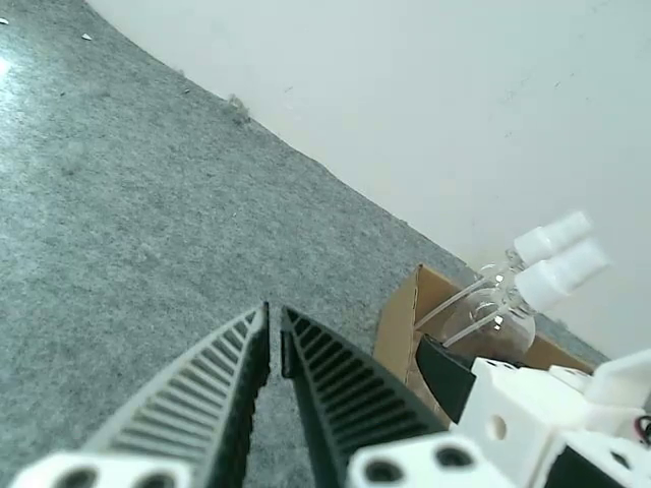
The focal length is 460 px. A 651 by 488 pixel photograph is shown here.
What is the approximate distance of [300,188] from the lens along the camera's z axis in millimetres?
345

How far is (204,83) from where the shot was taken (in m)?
0.388

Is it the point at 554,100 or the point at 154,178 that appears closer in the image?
the point at 154,178

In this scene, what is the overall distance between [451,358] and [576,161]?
0.301 meters

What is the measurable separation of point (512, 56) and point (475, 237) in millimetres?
176

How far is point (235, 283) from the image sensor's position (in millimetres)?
256

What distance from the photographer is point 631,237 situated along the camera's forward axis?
0.430 meters

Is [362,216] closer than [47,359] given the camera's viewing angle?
No

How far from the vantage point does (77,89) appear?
31.4cm

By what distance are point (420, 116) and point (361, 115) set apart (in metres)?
0.059

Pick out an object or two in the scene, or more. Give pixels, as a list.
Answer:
- box [402, 316]

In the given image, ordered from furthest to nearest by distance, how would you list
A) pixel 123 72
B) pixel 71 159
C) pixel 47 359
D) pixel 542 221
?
pixel 542 221
pixel 123 72
pixel 71 159
pixel 47 359

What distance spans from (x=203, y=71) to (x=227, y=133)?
8.6 centimetres

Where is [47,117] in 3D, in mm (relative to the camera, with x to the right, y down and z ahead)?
(-170, -80, 283)

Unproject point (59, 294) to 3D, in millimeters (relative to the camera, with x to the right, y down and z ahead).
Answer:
(-120, 21, 209)

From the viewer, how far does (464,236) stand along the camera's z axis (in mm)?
484

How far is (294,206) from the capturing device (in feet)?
1.072

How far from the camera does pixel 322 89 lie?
464 mm
